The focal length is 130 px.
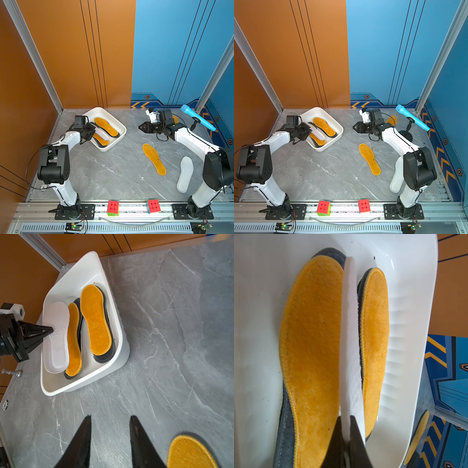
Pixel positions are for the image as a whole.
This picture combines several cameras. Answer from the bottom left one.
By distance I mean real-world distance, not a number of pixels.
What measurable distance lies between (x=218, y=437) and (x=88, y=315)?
0.354 meters

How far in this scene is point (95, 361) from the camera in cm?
35.0

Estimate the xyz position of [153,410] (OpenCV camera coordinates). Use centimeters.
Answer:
(6.7, 10.3, 25.0)

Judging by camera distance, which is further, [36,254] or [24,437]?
[36,254]

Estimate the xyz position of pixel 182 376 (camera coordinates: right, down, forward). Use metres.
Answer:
(0.117, 0.043, 0.241)

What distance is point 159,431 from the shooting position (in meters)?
0.237

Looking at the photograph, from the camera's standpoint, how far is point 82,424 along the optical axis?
8.4 centimetres

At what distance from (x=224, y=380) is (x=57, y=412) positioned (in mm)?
394

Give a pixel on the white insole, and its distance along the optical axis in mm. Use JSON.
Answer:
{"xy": [57, 335], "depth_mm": 338}

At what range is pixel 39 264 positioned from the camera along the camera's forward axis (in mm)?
581

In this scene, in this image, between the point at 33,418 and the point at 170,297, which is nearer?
the point at 170,297

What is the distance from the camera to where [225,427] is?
0.199m

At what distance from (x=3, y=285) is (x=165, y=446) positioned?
726mm

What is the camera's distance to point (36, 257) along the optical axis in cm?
56.8

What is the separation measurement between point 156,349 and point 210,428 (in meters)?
0.144

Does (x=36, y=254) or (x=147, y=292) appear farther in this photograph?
(x=36, y=254)

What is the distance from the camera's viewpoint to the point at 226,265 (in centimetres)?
25.5

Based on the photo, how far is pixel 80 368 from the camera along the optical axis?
338 mm
